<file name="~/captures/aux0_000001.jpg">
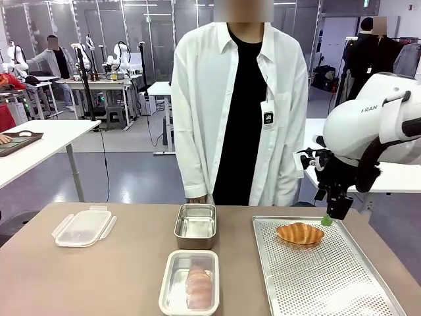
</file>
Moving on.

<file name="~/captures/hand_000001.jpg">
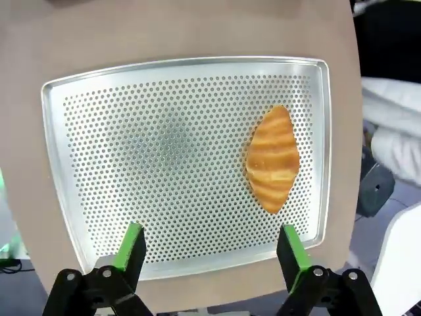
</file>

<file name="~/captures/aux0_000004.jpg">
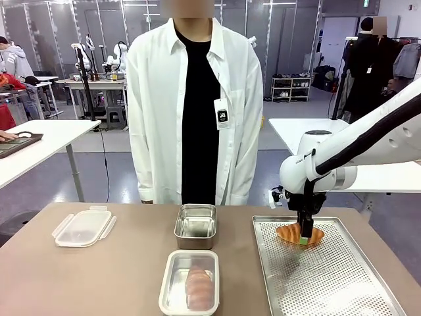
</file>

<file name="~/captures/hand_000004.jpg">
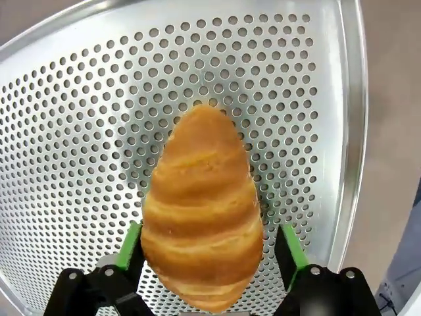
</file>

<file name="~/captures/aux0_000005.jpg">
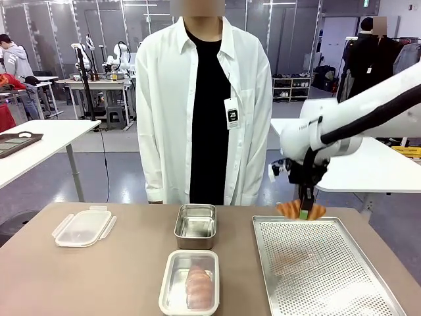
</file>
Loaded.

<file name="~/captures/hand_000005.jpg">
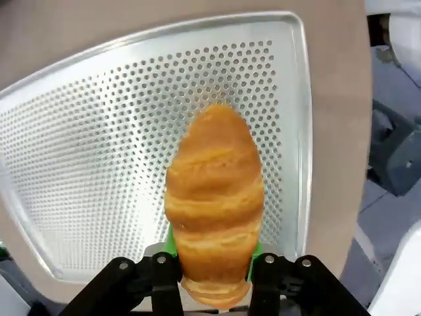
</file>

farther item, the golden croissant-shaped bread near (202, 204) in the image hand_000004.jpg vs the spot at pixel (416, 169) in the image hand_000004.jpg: The spot at pixel (416, 169) in the image hand_000004.jpg.
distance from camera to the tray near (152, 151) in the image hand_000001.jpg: 302 mm.
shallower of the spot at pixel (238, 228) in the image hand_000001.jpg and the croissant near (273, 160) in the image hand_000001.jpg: The croissant near (273, 160) in the image hand_000001.jpg.
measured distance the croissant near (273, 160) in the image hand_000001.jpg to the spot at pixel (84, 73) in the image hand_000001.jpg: 261 mm.
